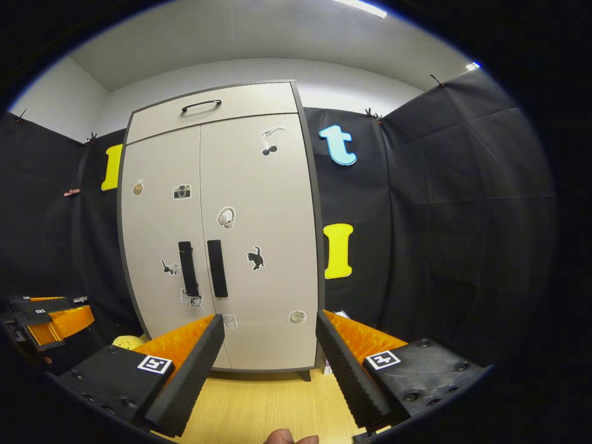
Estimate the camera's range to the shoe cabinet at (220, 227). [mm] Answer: Approx. 408 mm.
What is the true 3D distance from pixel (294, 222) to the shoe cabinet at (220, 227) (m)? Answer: Approx. 0.165 m.
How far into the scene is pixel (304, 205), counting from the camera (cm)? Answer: Approx. 44.7 cm.
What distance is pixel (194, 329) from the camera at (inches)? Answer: Approx. 4.1 in.
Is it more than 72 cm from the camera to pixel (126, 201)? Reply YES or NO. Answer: NO.
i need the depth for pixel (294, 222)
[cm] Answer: Approx. 44.1 cm.
